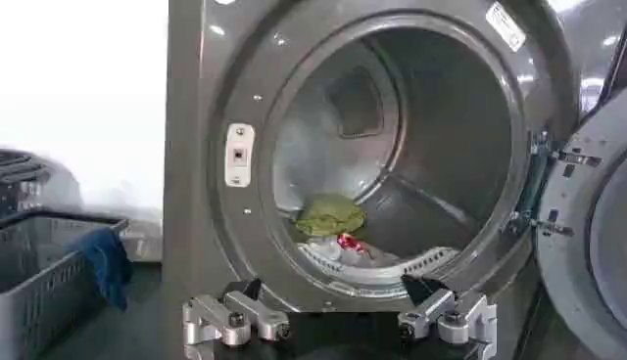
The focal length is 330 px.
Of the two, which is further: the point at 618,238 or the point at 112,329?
the point at 112,329

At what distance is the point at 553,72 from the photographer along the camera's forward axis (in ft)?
0.213

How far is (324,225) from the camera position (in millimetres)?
125

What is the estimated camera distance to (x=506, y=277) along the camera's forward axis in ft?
0.240

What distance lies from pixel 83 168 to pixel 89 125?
17 mm

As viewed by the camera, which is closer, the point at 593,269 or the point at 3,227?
the point at 593,269

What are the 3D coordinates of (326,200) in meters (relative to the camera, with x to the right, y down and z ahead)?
(0.006, 0.008, 0.135)

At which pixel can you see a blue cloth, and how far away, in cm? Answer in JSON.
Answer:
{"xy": [103, 265], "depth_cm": 9.7}

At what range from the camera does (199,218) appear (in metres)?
0.055

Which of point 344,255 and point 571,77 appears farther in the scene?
point 344,255

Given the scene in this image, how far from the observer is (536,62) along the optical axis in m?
0.064

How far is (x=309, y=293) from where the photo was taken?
66 millimetres

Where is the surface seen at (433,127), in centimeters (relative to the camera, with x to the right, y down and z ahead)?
(4.3, -1.9, 11.7)

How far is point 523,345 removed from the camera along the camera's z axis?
0.080 meters

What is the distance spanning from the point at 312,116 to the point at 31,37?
4.24 inches

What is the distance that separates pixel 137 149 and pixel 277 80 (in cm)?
9.7

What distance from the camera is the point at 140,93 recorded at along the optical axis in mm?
124
